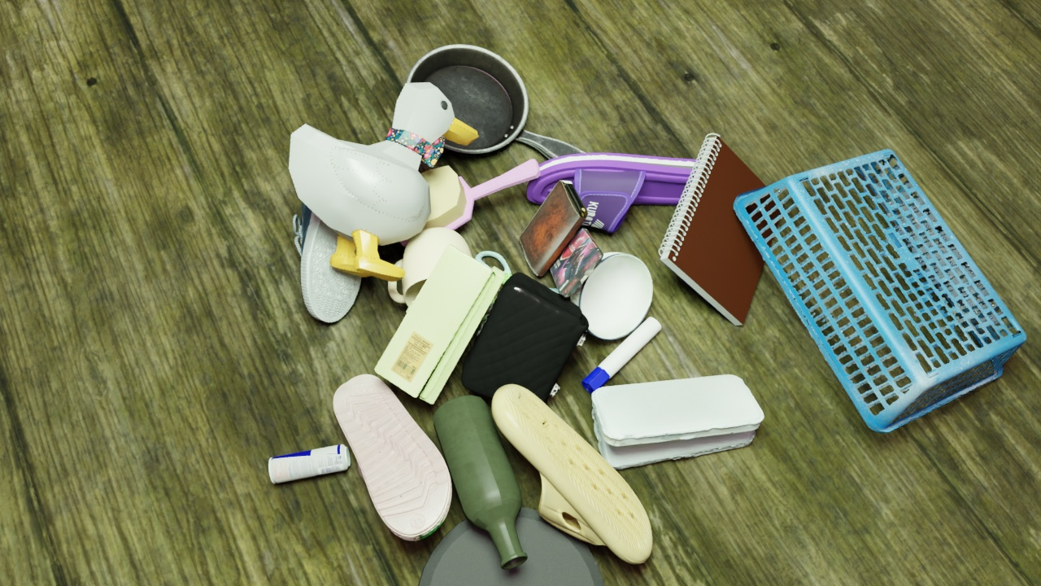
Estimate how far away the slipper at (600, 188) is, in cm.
105.4
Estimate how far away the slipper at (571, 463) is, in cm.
89.5
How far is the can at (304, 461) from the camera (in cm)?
92.6
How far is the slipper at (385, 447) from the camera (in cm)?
91.9
